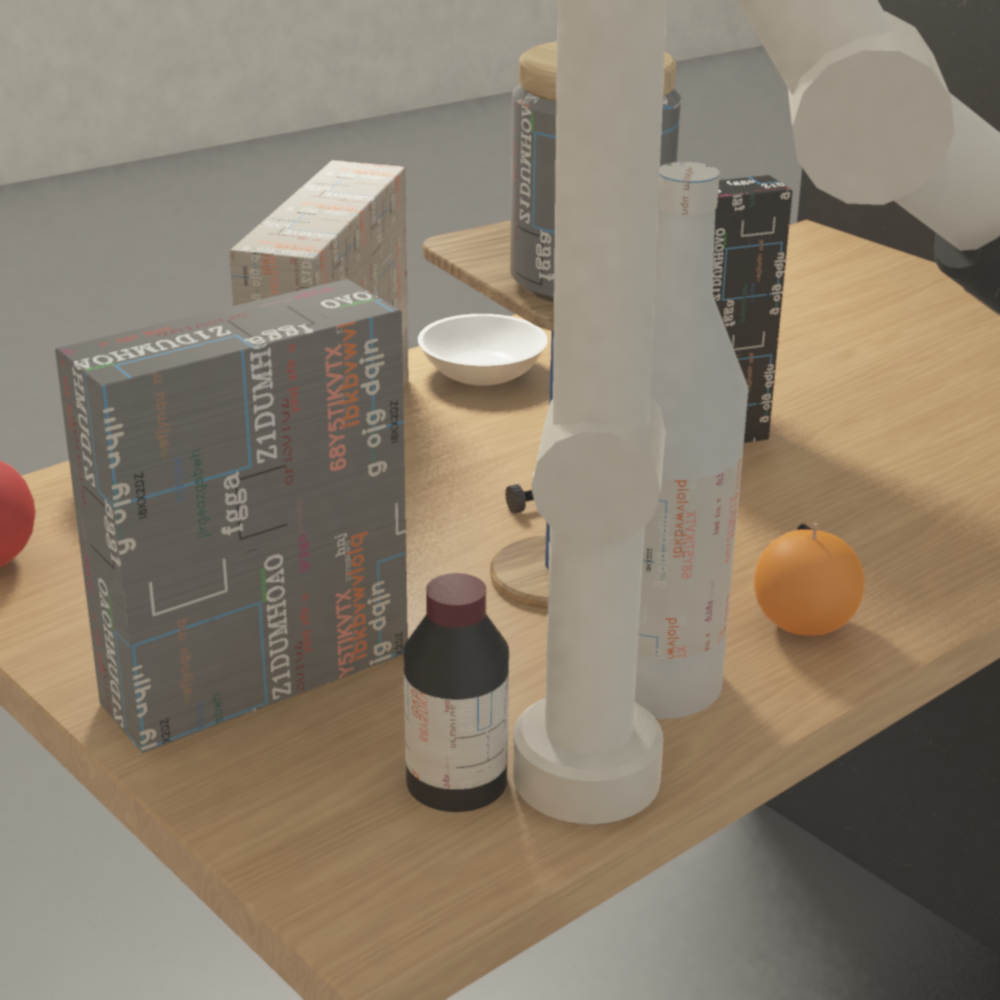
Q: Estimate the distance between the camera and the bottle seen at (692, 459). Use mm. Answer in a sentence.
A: I'd estimate 865 mm.
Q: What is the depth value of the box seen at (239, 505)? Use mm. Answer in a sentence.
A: I'd estimate 881 mm.
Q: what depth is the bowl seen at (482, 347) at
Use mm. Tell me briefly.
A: Close to 1370 mm.
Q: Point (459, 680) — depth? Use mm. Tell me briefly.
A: 830 mm, roughly.
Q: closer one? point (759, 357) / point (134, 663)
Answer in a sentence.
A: I'd say point (134, 663).
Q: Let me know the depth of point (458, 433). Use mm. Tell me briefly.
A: Roughly 1252 mm.
